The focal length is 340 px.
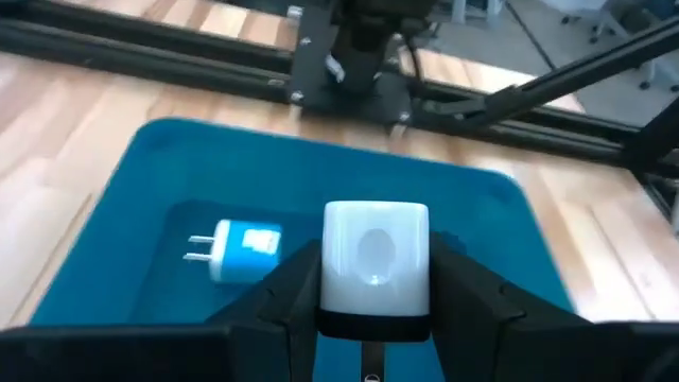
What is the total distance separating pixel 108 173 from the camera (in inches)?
10.50

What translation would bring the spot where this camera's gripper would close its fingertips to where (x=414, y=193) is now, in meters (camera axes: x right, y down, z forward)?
(0.045, -0.019, 0.154)

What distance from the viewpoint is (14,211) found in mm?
230

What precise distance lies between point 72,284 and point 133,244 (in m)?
0.054

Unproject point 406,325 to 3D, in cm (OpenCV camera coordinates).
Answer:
(1.6, 3.3, 8.7)

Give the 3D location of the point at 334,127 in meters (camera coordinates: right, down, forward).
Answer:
(-0.008, -0.070, 0.361)

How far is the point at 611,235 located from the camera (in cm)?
35.3

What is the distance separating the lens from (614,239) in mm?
349

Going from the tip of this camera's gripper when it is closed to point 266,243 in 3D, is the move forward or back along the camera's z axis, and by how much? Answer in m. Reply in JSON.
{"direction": "forward", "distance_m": 0.103}

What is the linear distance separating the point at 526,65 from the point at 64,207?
3258 millimetres

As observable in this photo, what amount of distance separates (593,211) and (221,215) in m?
0.383

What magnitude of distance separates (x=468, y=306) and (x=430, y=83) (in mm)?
401

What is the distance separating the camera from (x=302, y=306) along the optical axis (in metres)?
0.072

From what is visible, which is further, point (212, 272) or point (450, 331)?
point (212, 272)

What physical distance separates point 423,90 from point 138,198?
0.306 metres

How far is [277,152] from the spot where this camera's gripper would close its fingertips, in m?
0.144

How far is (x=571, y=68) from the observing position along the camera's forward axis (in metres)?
0.344

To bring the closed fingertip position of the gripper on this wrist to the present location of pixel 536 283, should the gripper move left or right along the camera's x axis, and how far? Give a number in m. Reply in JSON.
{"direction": "right", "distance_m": 0.113}

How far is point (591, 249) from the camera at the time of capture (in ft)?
1.089

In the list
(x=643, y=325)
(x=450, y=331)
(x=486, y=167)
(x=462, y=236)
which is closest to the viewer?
(x=643, y=325)

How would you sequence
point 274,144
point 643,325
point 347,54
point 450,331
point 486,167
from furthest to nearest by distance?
point 486,167, point 347,54, point 274,144, point 450,331, point 643,325

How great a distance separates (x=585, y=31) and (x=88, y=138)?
4842 millimetres

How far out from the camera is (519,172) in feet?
1.269

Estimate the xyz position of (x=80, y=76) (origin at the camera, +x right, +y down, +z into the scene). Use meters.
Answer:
(-0.256, -0.114, 0.331)

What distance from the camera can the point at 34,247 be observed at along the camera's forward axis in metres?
0.217

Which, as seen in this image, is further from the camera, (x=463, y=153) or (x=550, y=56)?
(x=550, y=56)

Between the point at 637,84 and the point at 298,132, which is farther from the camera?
the point at 637,84
